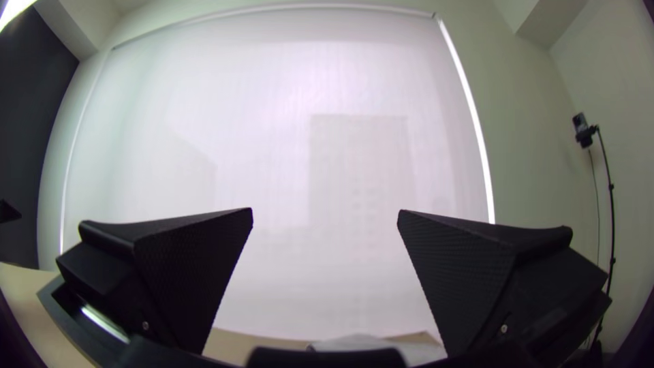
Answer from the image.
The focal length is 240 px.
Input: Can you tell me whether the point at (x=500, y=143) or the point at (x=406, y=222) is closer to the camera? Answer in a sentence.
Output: Checking the point at (x=500, y=143) against the point at (x=406, y=222), the one with less depth is the point at (x=406, y=222).
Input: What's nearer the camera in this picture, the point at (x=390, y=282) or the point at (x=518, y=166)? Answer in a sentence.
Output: Of the two, the point at (x=390, y=282) and the point at (x=518, y=166), the one nearest the camera is the point at (x=390, y=282).
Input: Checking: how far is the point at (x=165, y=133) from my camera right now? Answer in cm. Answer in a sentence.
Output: The camera sees the point at (x=165, y=133) at a depth of 70.1 centimetres.
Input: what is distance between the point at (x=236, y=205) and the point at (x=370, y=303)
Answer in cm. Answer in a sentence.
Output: The real-world distance between the point at (x=236, y=205) and the point at (x=370, y=303) is approximately 46.7 centimetres.
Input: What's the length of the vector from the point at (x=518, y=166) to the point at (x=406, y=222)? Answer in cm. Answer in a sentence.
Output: The estimated distance from the point at (x=406, y=222) to the point at (x=518, y=166) is 93.0 centimetres.
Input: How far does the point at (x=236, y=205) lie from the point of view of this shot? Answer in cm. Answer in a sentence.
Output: Looking through the camera, the point at (x=236, y=205) is about 62.6 centimetres away.
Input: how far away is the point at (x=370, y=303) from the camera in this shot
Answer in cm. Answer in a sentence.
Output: From the lens, the point at (x=370, y=303) is about 53.2 centimetres away.
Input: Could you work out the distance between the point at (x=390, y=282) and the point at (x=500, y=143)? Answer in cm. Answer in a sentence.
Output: Measured in 3D, the distance from the point at (x=390, y=282) to the point at (x=500, y=143) is 65.0 centimetres.
